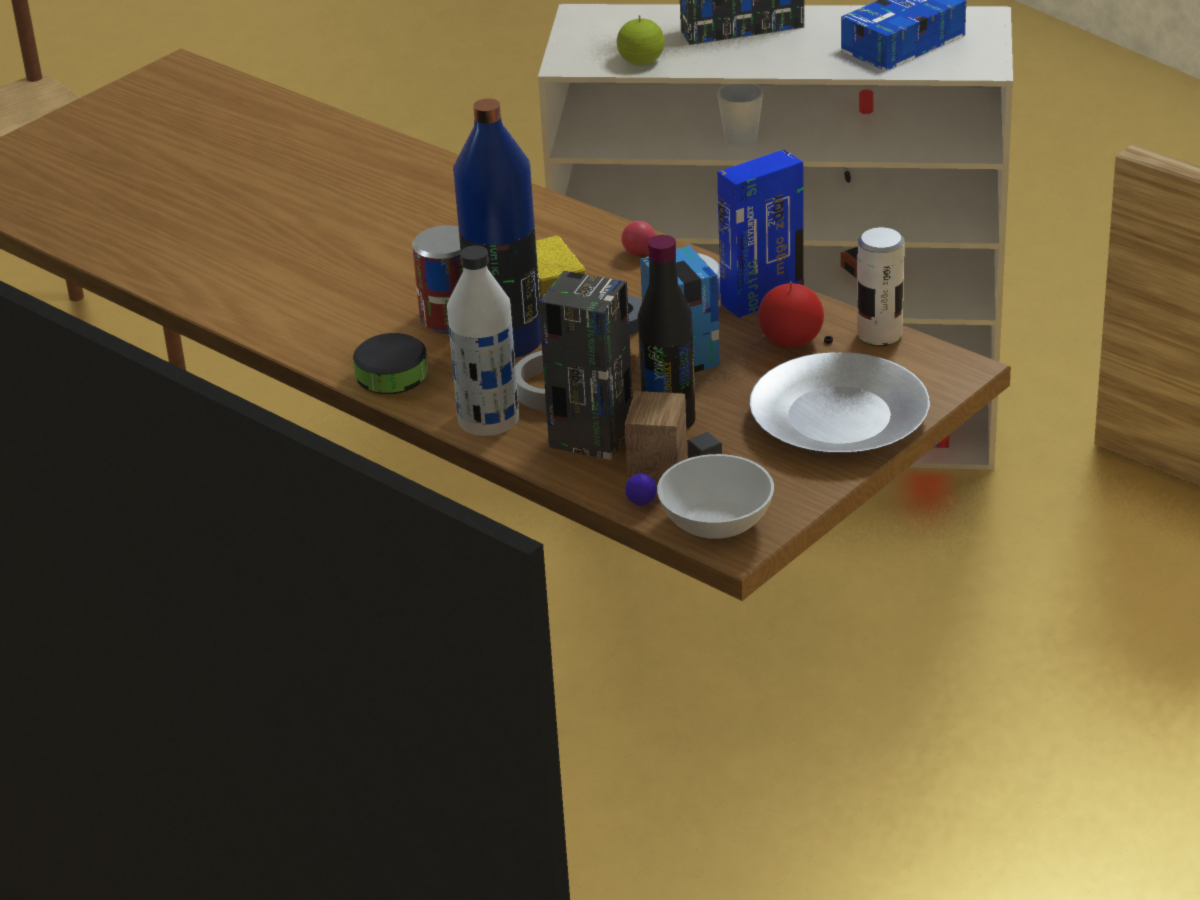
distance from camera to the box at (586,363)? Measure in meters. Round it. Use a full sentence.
The distance from the camera to the box at (586,363) comes out to 2.8 m.

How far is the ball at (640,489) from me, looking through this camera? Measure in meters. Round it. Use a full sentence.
The ball at (640,489) lies at roughly 2.8 m from the camera.

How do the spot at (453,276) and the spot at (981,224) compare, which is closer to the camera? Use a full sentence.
In the depth comparison of the spot at (453,276) and the spot at (981,224), the closer one is the spot at (453,276).

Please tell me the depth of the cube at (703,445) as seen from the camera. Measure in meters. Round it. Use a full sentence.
In this image, the depth of the cube at (703,445) is roughly 2.8 m.

